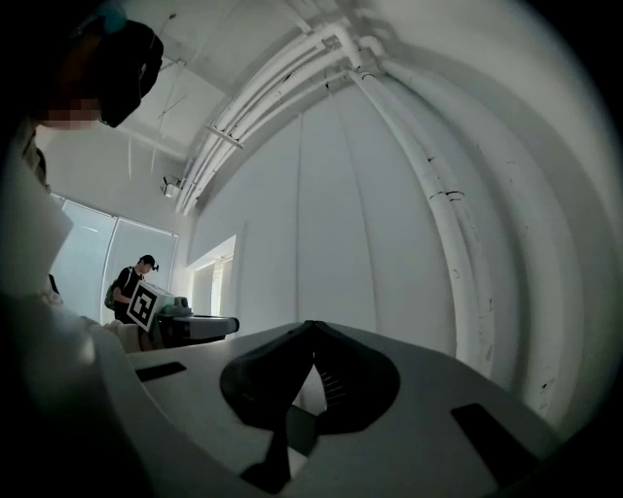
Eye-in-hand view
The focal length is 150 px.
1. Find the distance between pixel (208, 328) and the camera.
approx. 0.182 meters
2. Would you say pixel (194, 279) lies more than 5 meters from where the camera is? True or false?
false
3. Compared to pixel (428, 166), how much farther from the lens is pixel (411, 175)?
approx. 0.111 meters
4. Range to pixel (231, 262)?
approx. 1.355 meters
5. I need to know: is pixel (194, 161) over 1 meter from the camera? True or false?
true
